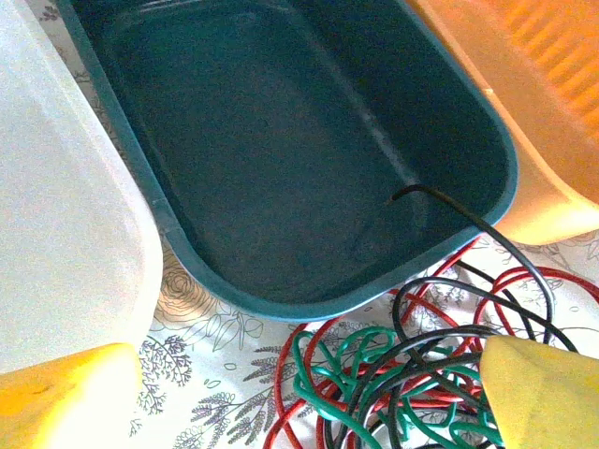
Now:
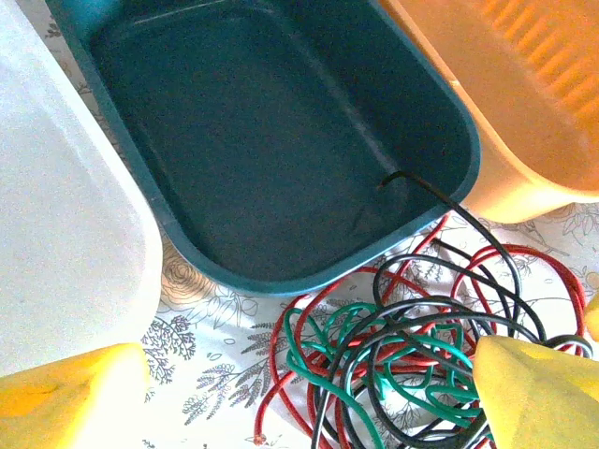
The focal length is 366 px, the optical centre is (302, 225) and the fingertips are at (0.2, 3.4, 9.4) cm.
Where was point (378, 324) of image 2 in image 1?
[399, 354]
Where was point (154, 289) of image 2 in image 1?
[152, 300]
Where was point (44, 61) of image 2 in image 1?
[39, 46]
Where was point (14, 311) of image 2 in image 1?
out of view
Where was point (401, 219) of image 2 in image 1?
[424, 239]
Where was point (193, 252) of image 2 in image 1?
[196, 262]
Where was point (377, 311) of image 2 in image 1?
[399, 341]
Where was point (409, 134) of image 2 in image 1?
[433, 144]
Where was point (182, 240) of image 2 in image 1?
[185, 249]
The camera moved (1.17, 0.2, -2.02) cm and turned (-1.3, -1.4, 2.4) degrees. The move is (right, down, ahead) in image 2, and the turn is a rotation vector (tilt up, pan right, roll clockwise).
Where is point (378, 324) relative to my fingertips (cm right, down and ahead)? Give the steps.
Match in image 1: (399, 354)
Lens distortion: small
Corrected for the turn = (399, 354) rotated by (1.3, 1.4, -2.4) degrees = (413, 341)
Parallax in x = 413 − 378 = 35 px
Pixels from centre = 413 − 302 = 111 px
Depth = (focal length × move right − pixels from centre × move ahead) ÷ parallax = (366 × 1.17 − 111 × (-2.02)) ÷ 35 = (428.22 − (-224.22)) ÷ 35 = 652.44 ÷ 35 = 18.6 cm
Right of the camera = (x − centre x) × depth ÷ focal length = (378 − 302) × 18.6 ÷ 366 = 3.9 cm
Down from the camera = (y − centre y) × depth ÷ focal length = (324 − 225) × 18.6 ÷ 366 = 5.0 cm
Offset = (right, down, depth) − fingertips = (3.9, 5.0, 18.6) − (0.2, 3.4, 9.4) = (3.7, 1.6, 9.2) cm
Between the fingers? no
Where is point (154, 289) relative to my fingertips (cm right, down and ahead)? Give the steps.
Match in image 1: (152, 300)
Lens distortion: small
Corrected for the turn = (152, 300) rotated by (1.3, 1.4, -2.4) degrees = (166, 297)
Parallax in x = 166 − 154 = 12 px
Pixels from centre = 166 − 302 = -136 px
Depth = (focal length × move right − pixels from centre × move ahead) ÷ parallax = (366 × 1.17 − (-136) × (-2.02)) ÷ 12 = (428.22 − 274.72) ÷ 12 = 153.5 ÷ 12 = 12.8 cm
Right of the camera = (x − centre x) × depth ÷ focal length = (154 − 302) × 12.8 ÷ 366 = -5.2 cm
Down from the camera = (y − centre y) × depth ÷ focal length = (289 − 225) × 12.8 ÷ 366 = 2.2 cm
Offset = (right, down, depth) − fingertips = (-5.2, 2.2, 12.8) − (0.2, 3.4, 9.4) = (-5.4, -1.2, 3.4) cm
Between the fingers? no
